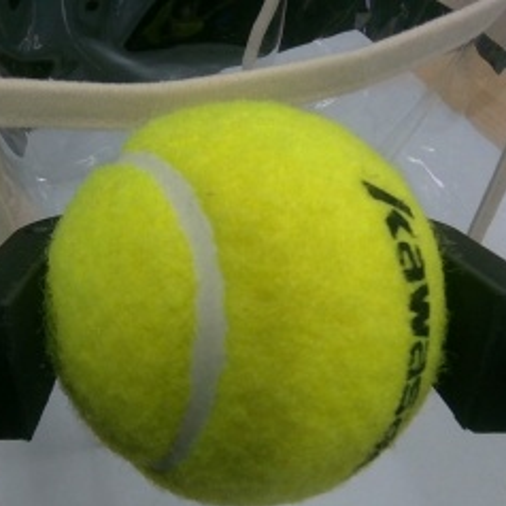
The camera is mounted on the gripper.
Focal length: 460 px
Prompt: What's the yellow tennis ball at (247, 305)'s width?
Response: around 52 mm

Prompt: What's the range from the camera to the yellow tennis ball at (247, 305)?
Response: around 48 mm

